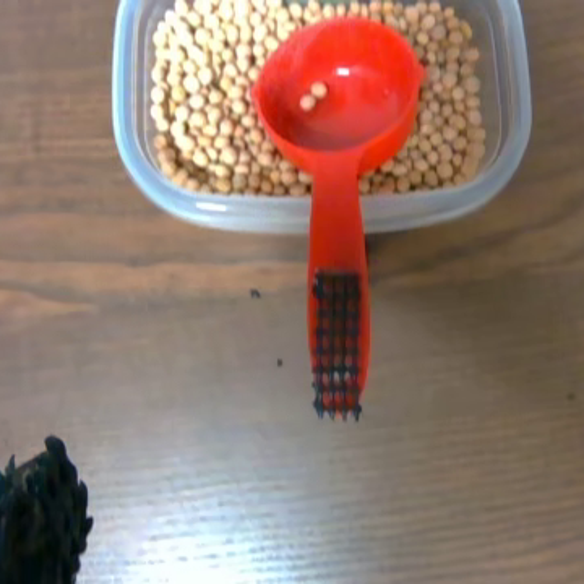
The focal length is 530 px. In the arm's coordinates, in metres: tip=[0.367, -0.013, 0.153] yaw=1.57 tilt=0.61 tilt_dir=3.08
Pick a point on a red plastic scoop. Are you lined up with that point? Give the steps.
Red plastic scoop: pixel (336, 211)
Where the gripper would land if lowered straight down: (309, 423)
Offset right in the image ~ 0.007 m
Offset up in the image ~ 0.078 m
Image right, in the arm's axes = (cos(yaw), sin(yaw)) = (cos(1.57), sin(1.57)) = (0.001, 1.000)
Image up, in the arm's axes = (-sin(yaw), cos(yaw)) = (-1.000, 0.001)
Move = offset right * image right + offset up * image up = 0.007 * (0.001, 1.000) + 0.078 * (-1.000, 0.001) = (-0.078, 0.007) m
New position = tip + move = (0.367, -0.013) + (-0.078, 0.007) = (0.289, -0.006) m
Length of the move = sqrt((-0.078)**2 + 0.007**2) = 0.078 m
Lined up (within 0.02 m)? 0.078 >= 0.02, so no
